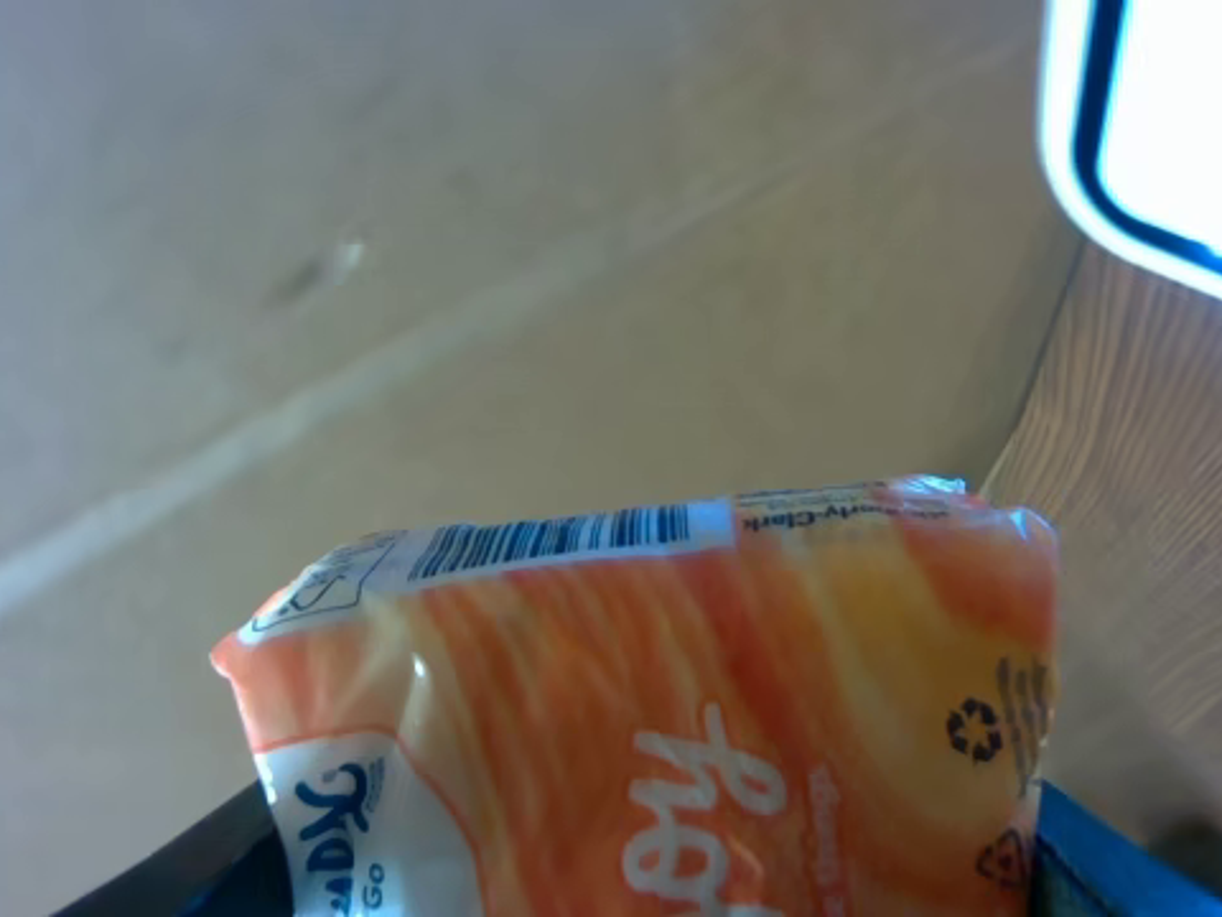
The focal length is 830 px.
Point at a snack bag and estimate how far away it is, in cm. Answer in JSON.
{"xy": [686, 709], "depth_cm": 6.7}
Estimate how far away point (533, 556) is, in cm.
7.3
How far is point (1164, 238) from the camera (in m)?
0.138
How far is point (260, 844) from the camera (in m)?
0.065
